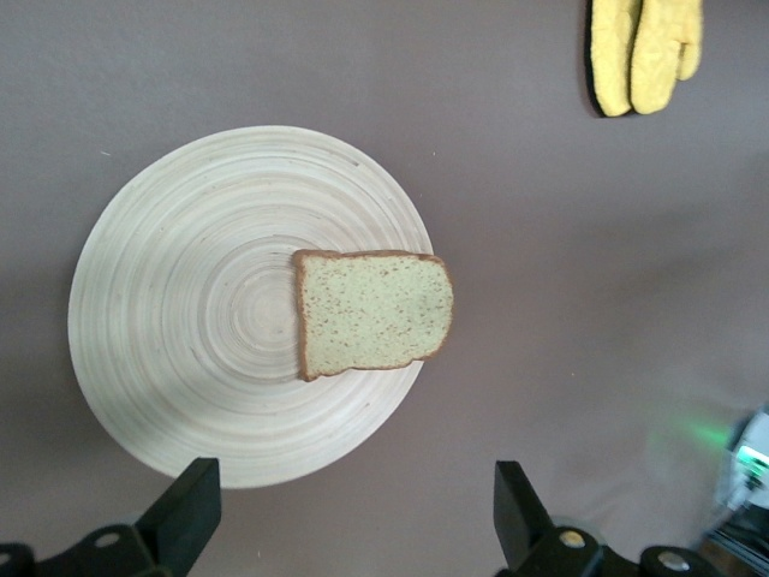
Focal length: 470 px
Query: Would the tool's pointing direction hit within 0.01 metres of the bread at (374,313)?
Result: no
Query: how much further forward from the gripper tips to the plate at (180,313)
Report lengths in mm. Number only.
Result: 202
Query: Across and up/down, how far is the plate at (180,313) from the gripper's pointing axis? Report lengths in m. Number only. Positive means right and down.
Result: [-0.153, -0.029]
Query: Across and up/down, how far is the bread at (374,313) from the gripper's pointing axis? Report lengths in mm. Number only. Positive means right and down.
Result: [-3, -23]
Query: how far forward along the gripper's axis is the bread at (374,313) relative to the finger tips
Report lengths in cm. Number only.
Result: 25.6
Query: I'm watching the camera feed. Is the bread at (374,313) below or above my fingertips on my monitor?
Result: above
